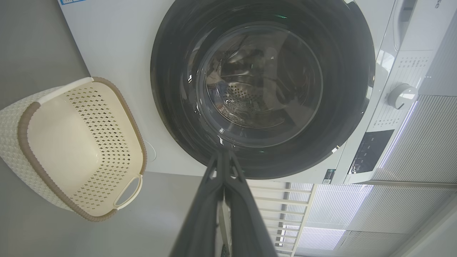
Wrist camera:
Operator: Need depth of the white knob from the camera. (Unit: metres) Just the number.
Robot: 0.380
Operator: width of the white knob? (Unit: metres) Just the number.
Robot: 0.056
